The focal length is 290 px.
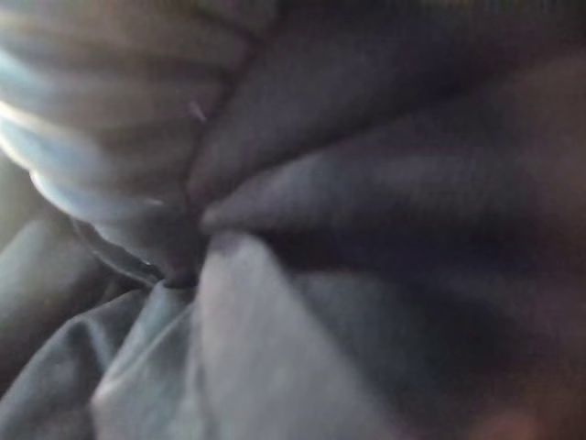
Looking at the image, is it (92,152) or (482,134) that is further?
(92,152)

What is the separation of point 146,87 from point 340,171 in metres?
0.065

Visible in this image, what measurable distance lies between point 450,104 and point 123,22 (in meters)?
0.088

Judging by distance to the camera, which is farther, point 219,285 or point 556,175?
point 219,285

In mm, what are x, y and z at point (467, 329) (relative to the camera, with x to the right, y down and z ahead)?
(49, 25, 75)

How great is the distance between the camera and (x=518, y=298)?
71 mm

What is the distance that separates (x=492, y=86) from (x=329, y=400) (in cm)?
8.9

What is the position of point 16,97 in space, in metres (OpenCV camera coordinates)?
(-0.082, -0.043, 0.091)

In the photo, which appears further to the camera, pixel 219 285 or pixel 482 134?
pixel 219 285

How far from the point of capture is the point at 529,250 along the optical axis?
0.232ft

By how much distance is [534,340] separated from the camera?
0.221 feet

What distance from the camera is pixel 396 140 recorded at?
3.23 inches

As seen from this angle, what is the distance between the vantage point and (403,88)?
7.9 centimetres

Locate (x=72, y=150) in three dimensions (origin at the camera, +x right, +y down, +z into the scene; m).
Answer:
(-0.073, -0.029, 0.103)

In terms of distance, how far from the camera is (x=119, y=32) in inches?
3.07

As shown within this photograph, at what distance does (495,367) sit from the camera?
0.070 metres

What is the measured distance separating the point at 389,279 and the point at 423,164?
3.3cm

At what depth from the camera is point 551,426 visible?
0.198 feet

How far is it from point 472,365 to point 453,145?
5.5 cm

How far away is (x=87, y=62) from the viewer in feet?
0.270
